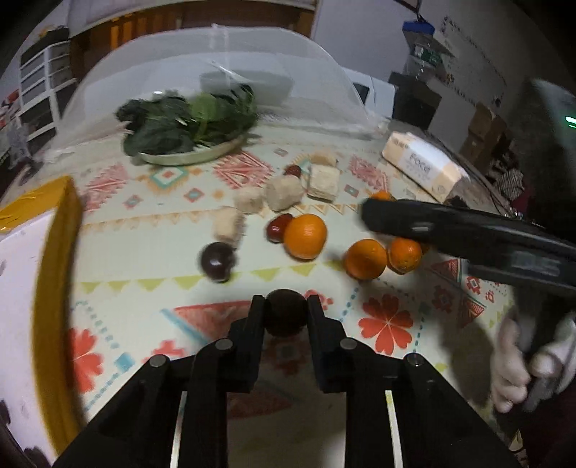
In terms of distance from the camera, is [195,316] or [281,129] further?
[281,129]

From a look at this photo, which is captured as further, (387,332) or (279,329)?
(387,332)

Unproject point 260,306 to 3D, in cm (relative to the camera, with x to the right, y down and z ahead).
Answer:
(-1.3, 3.1, 10.9)

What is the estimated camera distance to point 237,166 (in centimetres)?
24.9

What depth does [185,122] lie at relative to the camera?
216 mm

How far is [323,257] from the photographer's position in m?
0.18

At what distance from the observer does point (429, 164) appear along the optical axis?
0.908 ft

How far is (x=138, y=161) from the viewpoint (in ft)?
0.76

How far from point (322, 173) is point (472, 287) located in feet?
0.75

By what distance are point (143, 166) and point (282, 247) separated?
0.692ft

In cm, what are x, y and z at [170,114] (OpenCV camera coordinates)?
(-13.7, -15.3, 20.3)

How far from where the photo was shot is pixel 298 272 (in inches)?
6.74

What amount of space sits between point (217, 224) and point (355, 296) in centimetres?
11.9

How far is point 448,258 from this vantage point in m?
0.22

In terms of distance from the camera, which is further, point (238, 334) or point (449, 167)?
point (449, 167)

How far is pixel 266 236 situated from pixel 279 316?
0.09m

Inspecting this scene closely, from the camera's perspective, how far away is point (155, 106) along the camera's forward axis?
0.678 feet

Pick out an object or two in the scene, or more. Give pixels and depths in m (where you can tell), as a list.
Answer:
- patterned tablecloth (151,248): 0.159 m
- tray (54,288)
- round fruit (286,312): 0.113 m
